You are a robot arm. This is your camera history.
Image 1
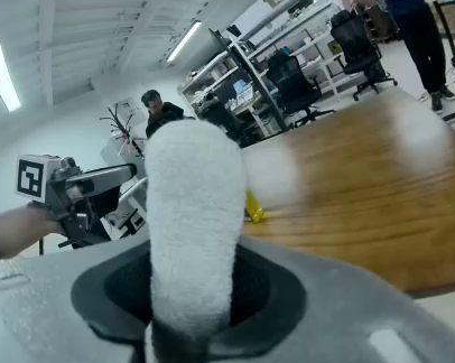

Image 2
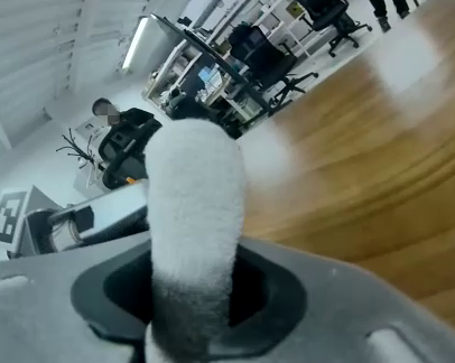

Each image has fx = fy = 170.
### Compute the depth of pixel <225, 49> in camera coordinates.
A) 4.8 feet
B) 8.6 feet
B

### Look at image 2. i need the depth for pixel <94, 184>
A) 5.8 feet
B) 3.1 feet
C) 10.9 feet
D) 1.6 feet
A

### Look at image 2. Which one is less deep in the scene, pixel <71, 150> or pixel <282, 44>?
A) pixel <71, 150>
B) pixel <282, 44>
B

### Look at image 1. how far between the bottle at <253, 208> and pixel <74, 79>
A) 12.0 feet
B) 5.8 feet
A

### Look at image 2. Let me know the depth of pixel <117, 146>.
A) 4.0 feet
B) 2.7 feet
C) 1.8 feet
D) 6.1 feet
B

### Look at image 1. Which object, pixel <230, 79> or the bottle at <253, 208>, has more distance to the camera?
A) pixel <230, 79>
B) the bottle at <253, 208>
A

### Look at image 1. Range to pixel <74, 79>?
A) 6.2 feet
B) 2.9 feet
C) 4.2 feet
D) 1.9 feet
A

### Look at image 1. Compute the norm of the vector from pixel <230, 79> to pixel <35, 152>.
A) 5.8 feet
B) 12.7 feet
B

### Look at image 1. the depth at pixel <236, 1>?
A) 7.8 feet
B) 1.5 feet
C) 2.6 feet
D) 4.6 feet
A

